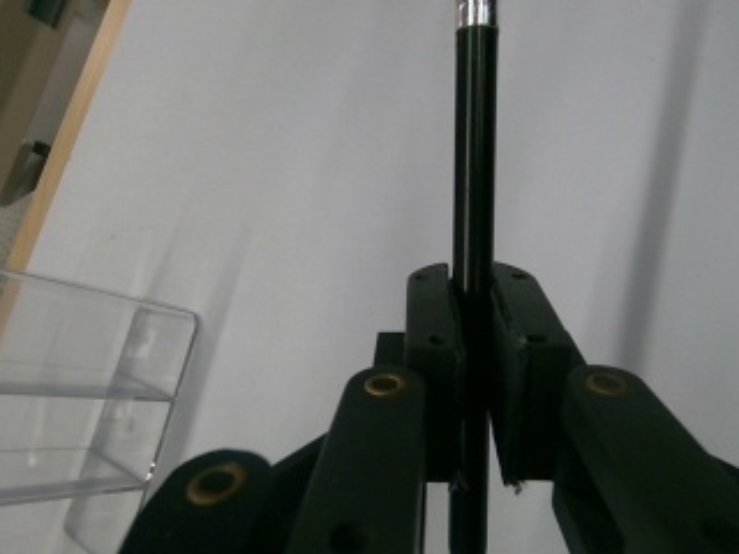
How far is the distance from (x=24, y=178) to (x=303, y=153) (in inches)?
83.31

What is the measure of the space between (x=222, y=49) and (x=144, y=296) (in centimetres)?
15.6

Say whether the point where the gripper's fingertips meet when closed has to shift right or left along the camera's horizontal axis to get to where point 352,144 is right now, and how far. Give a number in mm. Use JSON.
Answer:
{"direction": "left", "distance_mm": 28}

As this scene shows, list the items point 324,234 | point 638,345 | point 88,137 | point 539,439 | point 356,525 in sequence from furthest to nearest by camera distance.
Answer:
1. point 88,137
2. point 324,234
3. point 638,345
4. point 539,439
5. point 356,525

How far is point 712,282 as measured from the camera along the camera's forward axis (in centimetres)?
13.5

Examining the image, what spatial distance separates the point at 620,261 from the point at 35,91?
4.996 feet

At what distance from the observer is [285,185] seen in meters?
0.249

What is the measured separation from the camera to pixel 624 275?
5.88 inches

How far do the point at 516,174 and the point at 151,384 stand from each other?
0.614 feet

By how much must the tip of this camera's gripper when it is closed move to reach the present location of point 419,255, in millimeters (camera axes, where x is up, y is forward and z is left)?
(16, 83, 1)

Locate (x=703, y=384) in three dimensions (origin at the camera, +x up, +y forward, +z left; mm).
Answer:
(-30, 130, -92)

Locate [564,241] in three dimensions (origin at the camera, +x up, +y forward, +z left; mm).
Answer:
(12, 163, -66)

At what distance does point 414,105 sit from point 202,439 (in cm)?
17.8

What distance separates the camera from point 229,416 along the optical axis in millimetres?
231

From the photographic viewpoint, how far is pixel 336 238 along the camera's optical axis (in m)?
0.222

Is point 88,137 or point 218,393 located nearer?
point 218,393

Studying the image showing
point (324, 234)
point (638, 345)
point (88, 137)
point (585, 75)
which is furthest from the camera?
point (88, 137)

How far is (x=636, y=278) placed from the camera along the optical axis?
147 mm

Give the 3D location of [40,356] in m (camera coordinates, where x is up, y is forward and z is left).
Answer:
(-0.030, 0.202, 0.125)

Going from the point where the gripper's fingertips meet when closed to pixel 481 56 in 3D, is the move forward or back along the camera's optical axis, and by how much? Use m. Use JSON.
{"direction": "back", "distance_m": 0.034}

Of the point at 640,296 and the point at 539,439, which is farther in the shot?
the point at 640,296

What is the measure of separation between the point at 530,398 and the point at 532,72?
156mm

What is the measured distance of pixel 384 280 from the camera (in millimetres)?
201

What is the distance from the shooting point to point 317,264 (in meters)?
0.224

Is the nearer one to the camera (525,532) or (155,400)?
(525,532)

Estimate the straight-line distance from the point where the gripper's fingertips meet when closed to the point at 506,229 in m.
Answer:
0.074

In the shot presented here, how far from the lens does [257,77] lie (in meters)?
0.286
